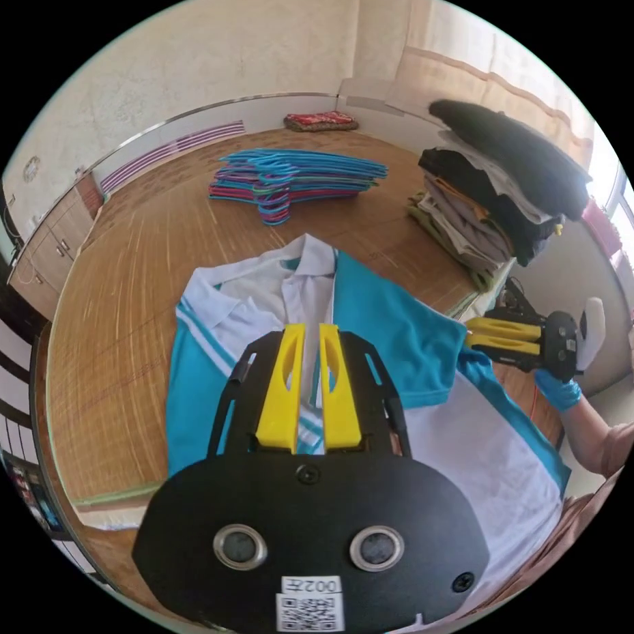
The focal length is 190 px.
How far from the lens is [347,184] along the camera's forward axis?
0.45 meters

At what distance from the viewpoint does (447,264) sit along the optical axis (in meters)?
0.40

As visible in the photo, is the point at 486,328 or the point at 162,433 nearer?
the point at 162,433

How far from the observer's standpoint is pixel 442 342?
0.855 feet

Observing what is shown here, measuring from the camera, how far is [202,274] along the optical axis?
1.003ft

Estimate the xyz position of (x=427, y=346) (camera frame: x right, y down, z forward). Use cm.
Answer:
(16.7, 4.3, 26.0)

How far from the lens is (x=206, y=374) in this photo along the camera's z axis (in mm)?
231

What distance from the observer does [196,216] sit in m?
0.46

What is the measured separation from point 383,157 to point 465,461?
133.1 cm

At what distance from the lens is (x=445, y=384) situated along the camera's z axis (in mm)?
237

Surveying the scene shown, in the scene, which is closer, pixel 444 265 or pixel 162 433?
pixel 162 433

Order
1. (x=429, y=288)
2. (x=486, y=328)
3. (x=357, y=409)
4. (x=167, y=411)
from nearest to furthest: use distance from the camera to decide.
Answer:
(x=357, y=409), (x=167, y=411), (x=486, y=328), (x=429, y=288)

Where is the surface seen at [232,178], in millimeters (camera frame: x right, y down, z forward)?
(-242, -400, 440)

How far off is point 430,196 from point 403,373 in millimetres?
475

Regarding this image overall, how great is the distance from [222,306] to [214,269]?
0.357 feet

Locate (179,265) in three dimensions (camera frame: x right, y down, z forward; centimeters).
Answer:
(-30.9, -11.7, 35.9)

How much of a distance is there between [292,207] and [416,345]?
45.1 centimetres

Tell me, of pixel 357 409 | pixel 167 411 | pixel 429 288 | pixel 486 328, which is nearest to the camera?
pixel 357 409

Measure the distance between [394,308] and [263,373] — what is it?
24.7cm

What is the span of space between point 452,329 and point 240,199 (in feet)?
2.03

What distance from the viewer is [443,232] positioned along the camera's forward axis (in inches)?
16.09

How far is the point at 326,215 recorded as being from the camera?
45.7 cm

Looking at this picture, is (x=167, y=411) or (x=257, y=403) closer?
(x=257, y=403)
